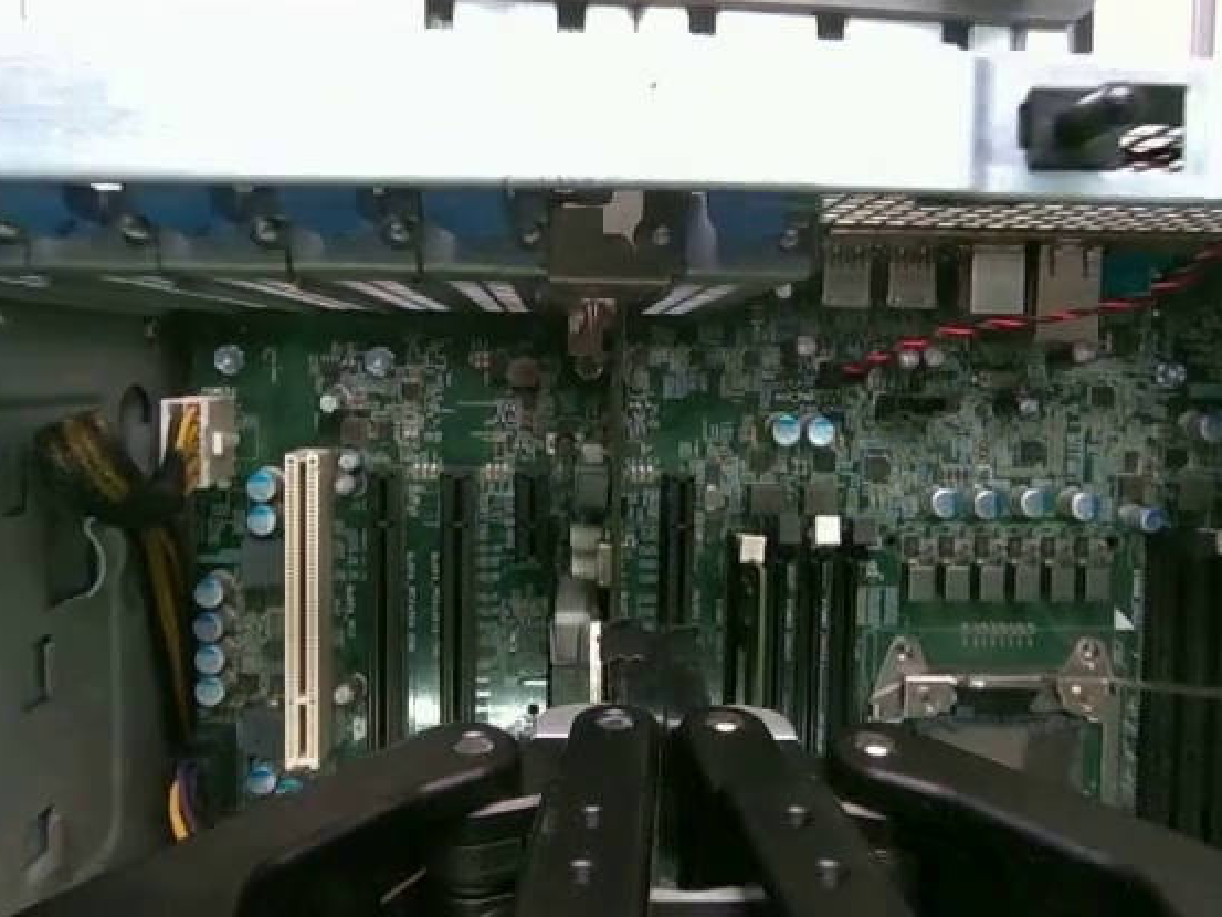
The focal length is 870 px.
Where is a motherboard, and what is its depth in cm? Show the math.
Location: (507, 524)
Endpoints: (198, 551), (1157, 547)
Apparent size = √((1157 - 198)² + (551 - 547)²) = 959 px
True size ≈ 27.6 cm
Distance = focal length · true size / apparent size = 870 · 27.6 / 959 = 25.0 cm
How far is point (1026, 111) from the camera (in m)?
0.098
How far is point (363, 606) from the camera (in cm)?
24.4
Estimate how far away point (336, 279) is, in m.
0.146
